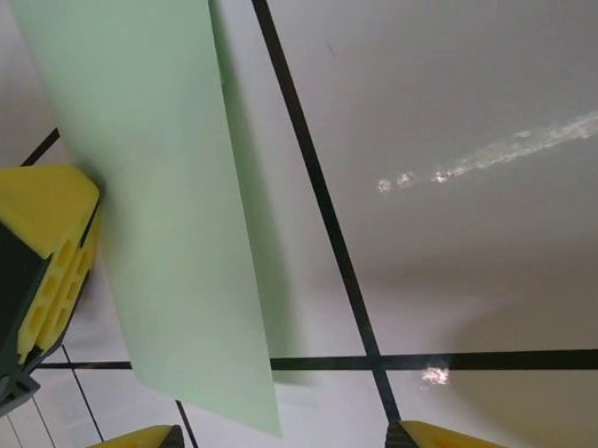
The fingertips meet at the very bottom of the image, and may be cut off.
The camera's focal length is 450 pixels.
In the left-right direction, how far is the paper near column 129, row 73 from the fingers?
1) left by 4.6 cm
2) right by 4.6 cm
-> 1)
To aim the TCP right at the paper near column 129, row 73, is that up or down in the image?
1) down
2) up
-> 2)
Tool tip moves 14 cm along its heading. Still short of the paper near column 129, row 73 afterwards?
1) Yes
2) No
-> 2)
